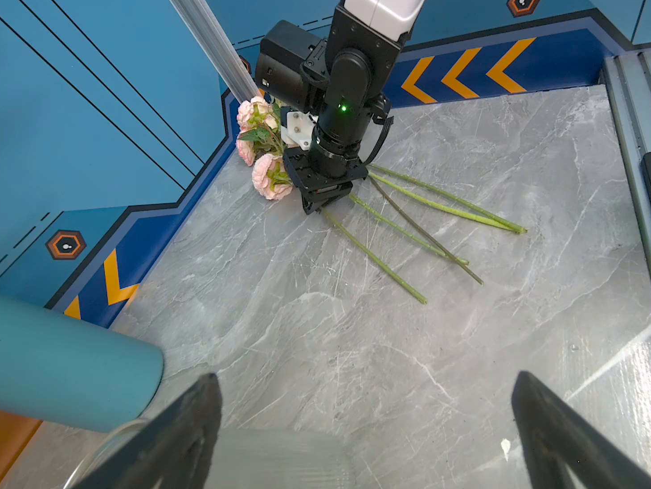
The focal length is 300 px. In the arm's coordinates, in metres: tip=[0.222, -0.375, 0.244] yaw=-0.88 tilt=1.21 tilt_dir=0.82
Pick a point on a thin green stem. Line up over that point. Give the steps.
Thin green stem: at (382, 218)
Going straight down, the gripper lands at: (448, 459)
Offset right in the picture: about -0.043 m
Offset up in the picture: about 0.262 m
Picture right, in the arm's axes = (cos(yaw), sin(yaw)) = (cos(-0.88), sin(-0.88)) = (0.637, -0.771)
Picture up, in the arm's axes = (-sin(yaw), cos(yaw)) = (0.771, 0.637)
Move = offset right * picture right + offset up * picture up = -0.043 * (0.637, -0.771) + 0.262 * (0.771, 0.637) = (0.175, 0.200) m
New position = tip + move = (0.222, -0.375) + (0.175, 0.200) = (0.397, -0.175) m
Length of the move = sqrt(0.175^2 + 0.200^2) = 0.266 m
Lined up before the move (within 0.02 m)? 0.266 >= 0.02, so no
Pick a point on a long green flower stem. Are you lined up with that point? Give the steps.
Long green flower stem: at (329, 215)
Going straight down, the gripper lands at: (448, 459)
Offset right in the picture: about -0.128 m
Offset up in the picture: about 0.290 m
Picture right, in the arm's axes = (cos(yaw), sin(yaw)) = (cos(-0.88), sin(-0.88)) = (0.637, -0.771)
Picture up, in the arm's axes = (-sin(yaw), cos(yaw)) = (0.771, 0.637)
Move = offset right * picture right + offset up * picture up = -0.128 * (0.637, -0.771) + 0.290 * (0.771, 0.637) = (0.142, 0.283) m
New position = tip + move = (0.222, -0.375) + (0.142, 0.283) = (0.364, -0.092) m
Length of the move = sqrt(0.142^2 + 0.283^2) = 0.317 m
Lined up (within 0.02 m)? 0.317 >= 0.02, so no
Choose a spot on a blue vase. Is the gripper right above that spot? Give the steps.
Blue vase: at (38, 363)
Going straight down, the gripper lands at: (448, 459)
Offset right in the picture: about -0.363 m
Offset up in the picture: about 0.072 m
Picture right, in the arm's axes = (cos(yaw), sin(yaw)) = (cos(-0.88), sin(-0.88)) = (0.637, -0.771)
Picture up, in the arm's axes = (-sin(yaw), cos(yaw)) = (0.771, 0.637)
Move = offset right * picture right + offset up * picture up = -0.363 * (0.637, -0.771) + 0.072 * (0.771, 0.637) = (-0.176, 0.326) m
New position = tip + move = (0.222, -0.375) + (-0.176, 0.326) = (0.046, -0.049) m
Length of the move = sqrt((-0.176)^2 + 0.326^2) = 0.370 m
Lined up (within 0.02 m)? 0.370 >= 0.02, so no
